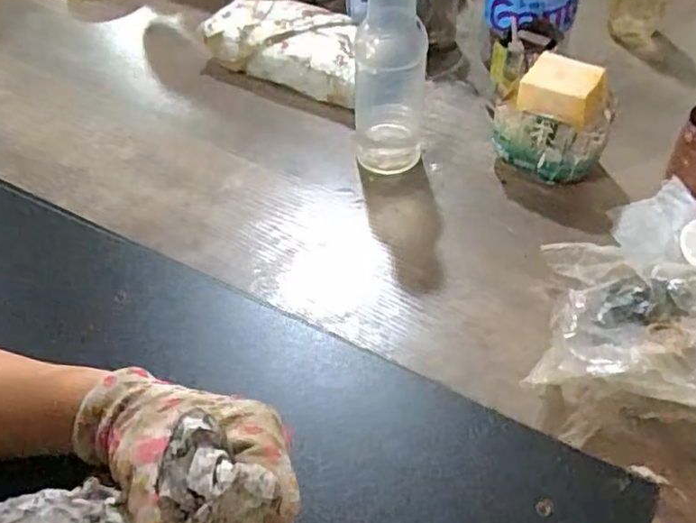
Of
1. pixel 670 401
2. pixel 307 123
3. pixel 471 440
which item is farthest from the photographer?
pixel 307 123

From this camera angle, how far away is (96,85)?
0.790 m

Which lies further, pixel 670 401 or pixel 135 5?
pixel 135 5

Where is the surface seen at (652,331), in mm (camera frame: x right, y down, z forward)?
(207, 47, 446)

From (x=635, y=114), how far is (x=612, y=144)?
40 millimetres

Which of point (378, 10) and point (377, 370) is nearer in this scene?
point (377, 370)

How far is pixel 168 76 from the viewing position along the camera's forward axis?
0.806 metres

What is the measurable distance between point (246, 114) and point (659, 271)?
0.462 meters

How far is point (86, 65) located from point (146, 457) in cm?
69.0

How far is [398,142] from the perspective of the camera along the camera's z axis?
63.7cm

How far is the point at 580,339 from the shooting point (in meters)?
0.435

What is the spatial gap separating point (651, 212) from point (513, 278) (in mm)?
168

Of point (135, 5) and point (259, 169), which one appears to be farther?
point (135, 5)

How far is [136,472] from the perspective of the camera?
0.862 ft

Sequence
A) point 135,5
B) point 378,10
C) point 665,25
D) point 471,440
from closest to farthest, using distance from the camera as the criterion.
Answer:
point 471,440 < point 378,10 < point 665,25 < point 135,5

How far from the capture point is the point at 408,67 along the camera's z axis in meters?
0.596

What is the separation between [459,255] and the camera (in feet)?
1.887

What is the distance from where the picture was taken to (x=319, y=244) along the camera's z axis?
0.587 meters

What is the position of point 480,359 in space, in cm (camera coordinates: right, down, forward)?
(10.2, 7.5, 50.0)

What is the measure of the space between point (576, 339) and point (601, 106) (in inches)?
10.22

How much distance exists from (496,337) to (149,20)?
2.255 feet

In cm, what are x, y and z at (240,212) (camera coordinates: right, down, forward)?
(-10.5, -4.8, 62.4)

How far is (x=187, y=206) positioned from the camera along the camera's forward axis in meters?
0.631
